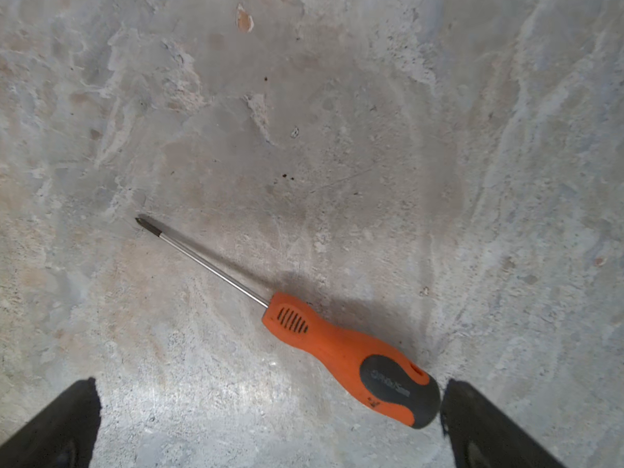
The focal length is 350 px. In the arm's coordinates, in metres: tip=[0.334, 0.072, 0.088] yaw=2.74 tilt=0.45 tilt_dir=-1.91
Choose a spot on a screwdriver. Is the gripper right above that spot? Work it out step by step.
Screwdriver: pixel (374, 371)
Where the gripper would land: (271, 316)
Offset right in the image ~ 0.044 m
Offset up in the image ~ -0.018 m
Image right, in the arm's axes = (cos(yaw), sin(yaw)) = (cos(2.74), sin(2.74)) = (-0.920, 0.391)
Image up, in the arm's axes = (-sin(yaw), cos(yaw)) = (-0.391, -0.920)
Move = offset right * image right + offset up * image up = 0.044 * (-0.920, 0.391) + (-0.018) * (-0.391, -0.920) = (-0.033, 0.034) m
Target = tip + move = (0.334, 0.072) + (-0.033, 0.034) = (0.301, 0.106) m
Length of the move = sqrt((-0.033)**2 + 0.034**2) = 0.047 m
Lined up (within 0.02 m)? 0.047 >= 0.02, so no
